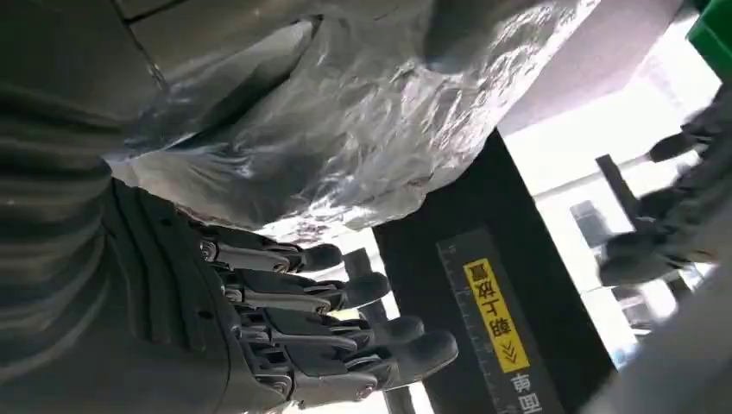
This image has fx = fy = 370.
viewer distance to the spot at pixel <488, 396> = 28 centimeters.
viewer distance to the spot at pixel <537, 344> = 28 centimeters.
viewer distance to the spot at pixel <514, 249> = 30 centimeters.
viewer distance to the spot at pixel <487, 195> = 31 centimeters.
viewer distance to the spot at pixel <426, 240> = 32 centimeters.
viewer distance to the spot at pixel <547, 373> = 27 centimeters.
